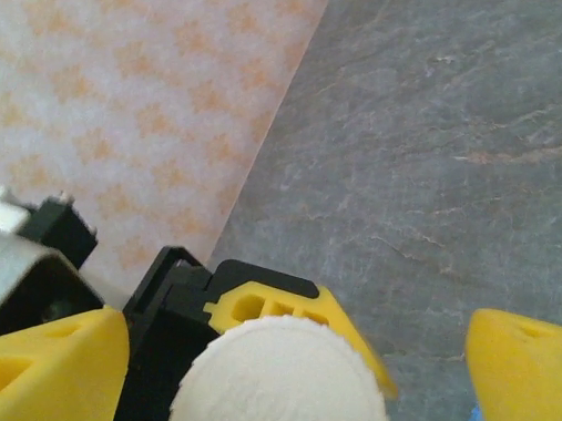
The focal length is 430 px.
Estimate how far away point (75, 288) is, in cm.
11.9
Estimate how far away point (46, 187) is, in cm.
63.3
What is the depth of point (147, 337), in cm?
15.4
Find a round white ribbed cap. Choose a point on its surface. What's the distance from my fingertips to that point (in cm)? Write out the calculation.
Where the fingertips would meet: pixel (297, 329), depth ~ 9.3 cm
Round white ribbed cap: pixel (281, 376), depth ~ 8.4 cm
Forward = object depth - fingertip depth = 8.4 - 9.3 = -0.9 cm
Right of the fingertips ~ -0.3 cm
Down from the fingertips ~ 0.6 cm
Straight-line distance = sqrt(forward**2 + right**2 + down**2) = sqrt((-0.9)**2 + (-0.3)**2 + 0.6**2) = 1.1 cm
